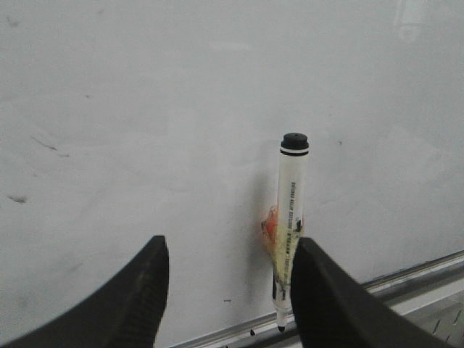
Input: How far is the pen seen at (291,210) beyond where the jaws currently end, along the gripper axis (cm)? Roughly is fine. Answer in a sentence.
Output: That'd be 8 cm.
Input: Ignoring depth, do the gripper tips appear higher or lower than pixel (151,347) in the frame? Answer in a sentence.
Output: The gripper tips are higher in the frame.
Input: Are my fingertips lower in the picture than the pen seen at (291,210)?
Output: Yes.
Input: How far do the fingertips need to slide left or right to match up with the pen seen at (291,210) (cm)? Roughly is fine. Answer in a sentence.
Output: It comes to 3 cm right.
